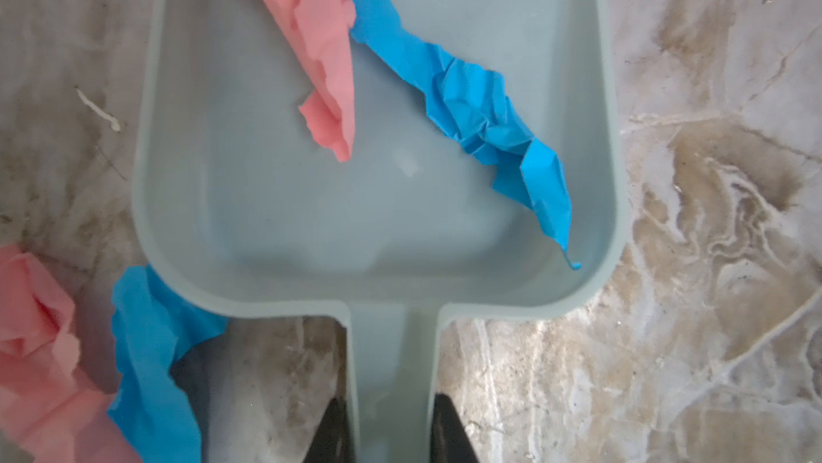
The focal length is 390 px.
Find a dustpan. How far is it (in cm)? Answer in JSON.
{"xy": [386, 240], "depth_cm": 12.1}
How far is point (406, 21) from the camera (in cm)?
12.8
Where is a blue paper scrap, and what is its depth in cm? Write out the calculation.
Location: (471, 110)
Edges: (437, 125), (494, 72)
Apparent size = √((494 - 437)² + (125 - 72)²) = 78 px
Real size ≈ 2.3 cm
Depth = focal length · real size / apparent size = 390 · 2.3 / 78 = 11.5 cm
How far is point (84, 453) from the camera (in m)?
0.116
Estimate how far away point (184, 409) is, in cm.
11.8
